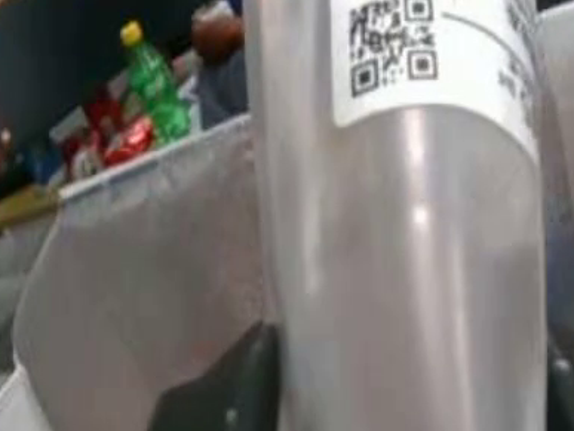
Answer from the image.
Query: What depth would a depth sensor at the camera report for the point at <111, 142>?
Result: 119.8 centimetres
Query: I'm wondering how far the point at <55, 74> is from the point at <111, 142>.
Result: 11.4 centimetres
Query: Depth estimate for the point at <187, 39>, please.
Result: 123.2 centimetres
Query: Estimate how far from the lens the point at <21, 62> is.
Result: 113.8 centimetres
Query: How far is the point at <36, 15> from the point at <187, 39>?
Result: 23.5 centimetres
